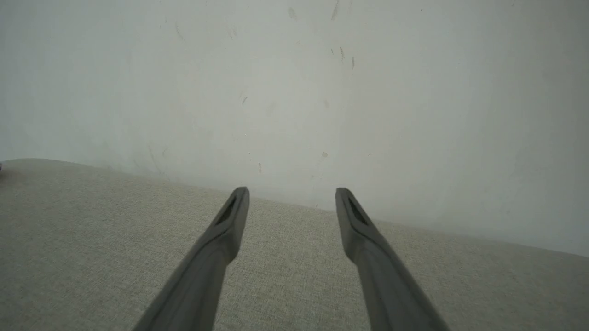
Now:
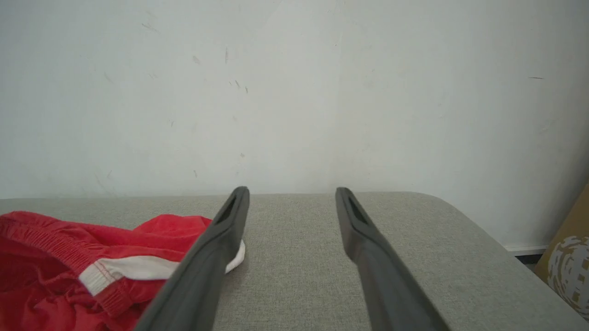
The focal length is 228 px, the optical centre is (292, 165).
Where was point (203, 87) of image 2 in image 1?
[293, 53]
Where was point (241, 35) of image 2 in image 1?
out of view
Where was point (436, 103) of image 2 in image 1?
out of view
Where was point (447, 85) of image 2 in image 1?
out of view
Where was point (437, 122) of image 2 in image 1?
out of view
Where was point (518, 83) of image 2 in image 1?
out of view
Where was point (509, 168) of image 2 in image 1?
out of view
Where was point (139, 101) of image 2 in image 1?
[209, 66]
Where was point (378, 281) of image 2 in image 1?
on the gripper
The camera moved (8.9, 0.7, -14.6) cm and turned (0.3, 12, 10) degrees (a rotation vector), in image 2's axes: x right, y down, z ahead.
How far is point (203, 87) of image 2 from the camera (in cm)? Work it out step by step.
Match in image 1: (293, 53)
Lens distortion: small
With the camera's turn undone = (293, 53) rotated by (-0.3, -12, -10) degrees = (225, 57)
Parallax in y = 57 − 87 = -30 px
Pixels from centre = 57 − 165 = -108 px
Depth = (focal length × move down − pixels from centre × move ahead) / parallax = (228 × 0.7 − (-108) × (-14.6)) / (-30) = (159.6 − 1576.8) / (-30) = -1417.2 / (-30) = 47.2 cm
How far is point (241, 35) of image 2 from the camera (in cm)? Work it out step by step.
Match in image 1: out of view, so can't triangulate
Depth by eye ≈ 43.7 cm
